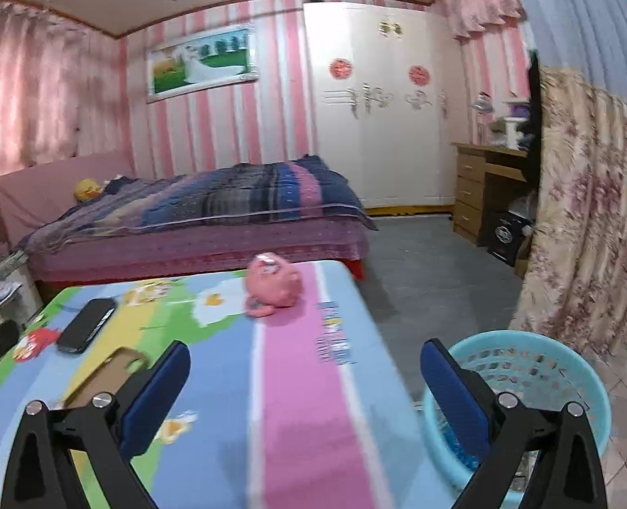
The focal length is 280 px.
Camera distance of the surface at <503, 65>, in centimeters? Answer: It's 159.7cm away.
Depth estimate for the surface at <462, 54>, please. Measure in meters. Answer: 2.059m.
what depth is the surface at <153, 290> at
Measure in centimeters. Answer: Roughly 49.9cm.
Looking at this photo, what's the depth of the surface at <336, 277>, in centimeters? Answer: About 52.6cm.
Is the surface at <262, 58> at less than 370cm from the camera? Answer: yes
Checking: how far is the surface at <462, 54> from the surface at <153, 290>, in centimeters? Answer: Somewhere around 324.8cm.
